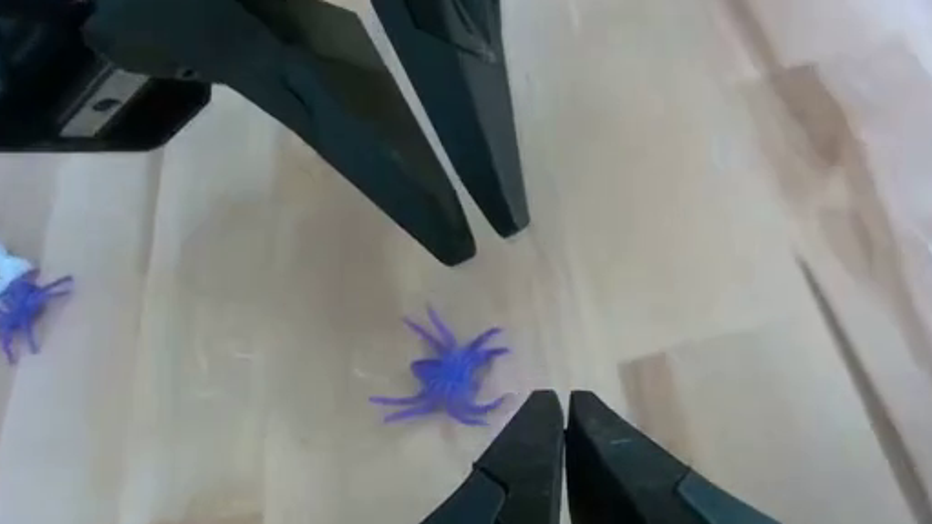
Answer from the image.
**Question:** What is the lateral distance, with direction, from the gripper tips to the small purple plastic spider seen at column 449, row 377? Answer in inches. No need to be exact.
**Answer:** left: 1 inch

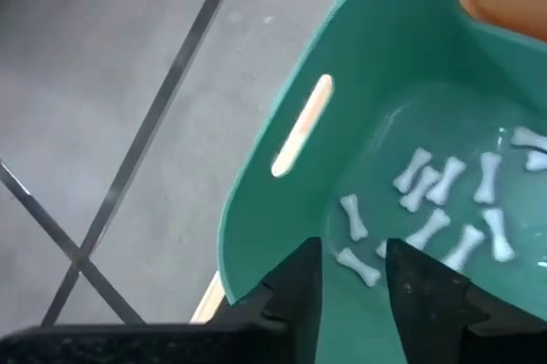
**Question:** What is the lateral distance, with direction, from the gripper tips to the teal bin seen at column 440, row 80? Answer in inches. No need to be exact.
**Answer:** right: 2 inches

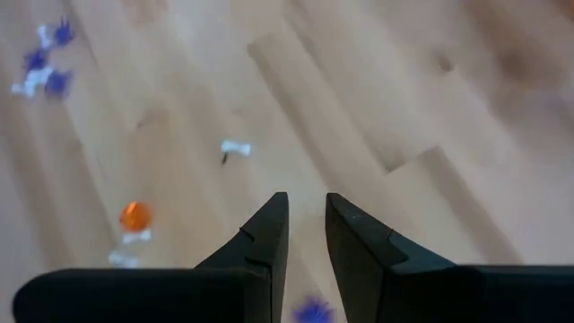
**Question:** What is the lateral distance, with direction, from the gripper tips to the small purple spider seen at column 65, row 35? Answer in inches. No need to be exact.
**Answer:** left: 9 inches

